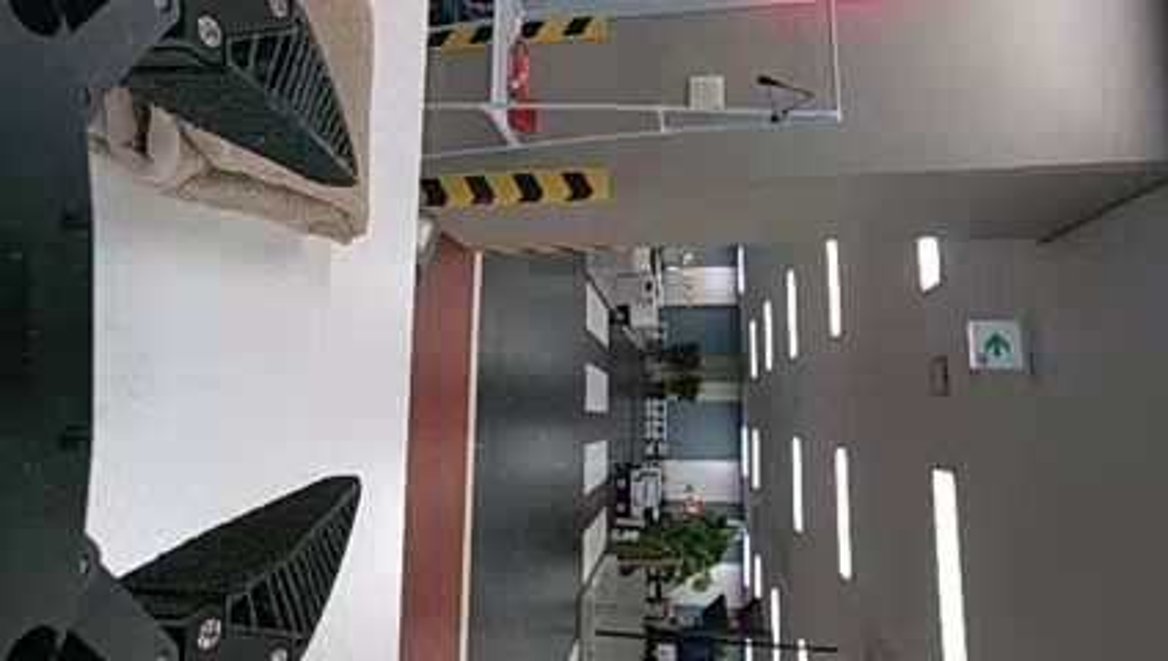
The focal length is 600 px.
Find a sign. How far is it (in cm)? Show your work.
Location: (995, 337)
Edge pixels: (971, 345), (1023, 345)
Apparent span = 1023 − 971 = 52 px
True span ≈ 22.8 cm
Distance from the camera = focal length × true span ÷ apparent span = 600 × 22.8 ÷ 52 = 263.1 cm
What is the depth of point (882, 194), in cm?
219.7
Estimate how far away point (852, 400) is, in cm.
570.4
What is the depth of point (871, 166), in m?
2.036
